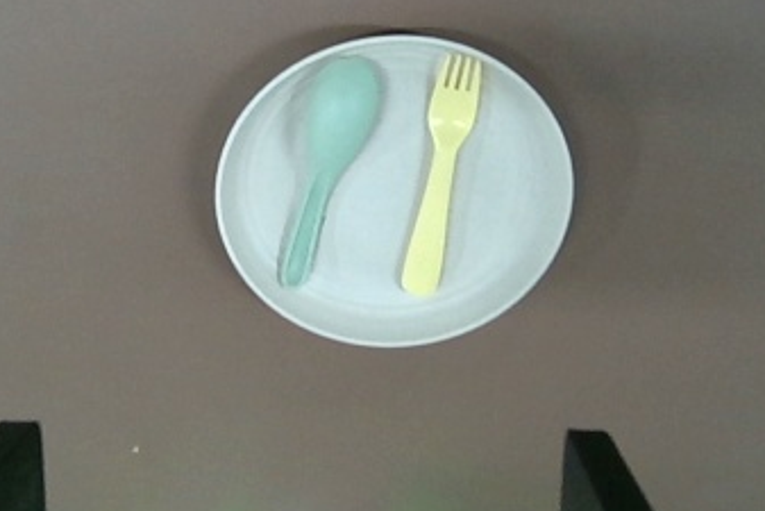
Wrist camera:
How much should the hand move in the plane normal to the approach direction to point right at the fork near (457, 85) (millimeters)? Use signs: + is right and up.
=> (+62, +67)
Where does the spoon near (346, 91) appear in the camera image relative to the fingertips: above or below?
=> Above
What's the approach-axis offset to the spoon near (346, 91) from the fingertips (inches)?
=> 12.0
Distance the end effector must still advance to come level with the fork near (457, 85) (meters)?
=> 0.320
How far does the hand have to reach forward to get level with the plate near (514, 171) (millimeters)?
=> 346
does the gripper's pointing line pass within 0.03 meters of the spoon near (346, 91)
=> No
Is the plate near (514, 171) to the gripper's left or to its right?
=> right
